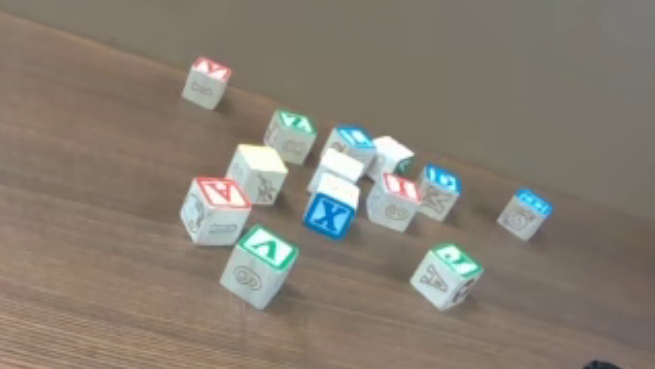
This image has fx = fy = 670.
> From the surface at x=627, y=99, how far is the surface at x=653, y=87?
The distance is about 2.6 cm.
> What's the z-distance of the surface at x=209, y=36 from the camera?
Close to 59.8 cm.
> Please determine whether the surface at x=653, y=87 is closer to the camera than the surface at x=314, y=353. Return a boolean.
False
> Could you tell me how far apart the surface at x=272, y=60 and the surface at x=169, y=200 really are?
I get 23.2 cm.
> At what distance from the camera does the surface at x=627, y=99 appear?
It's 68.3 cm away.
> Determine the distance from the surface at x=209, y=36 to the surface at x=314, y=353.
I get 33.7 cm.
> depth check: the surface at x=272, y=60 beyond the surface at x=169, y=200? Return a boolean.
True
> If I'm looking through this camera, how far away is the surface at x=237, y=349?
Maybe 34.6 cm.
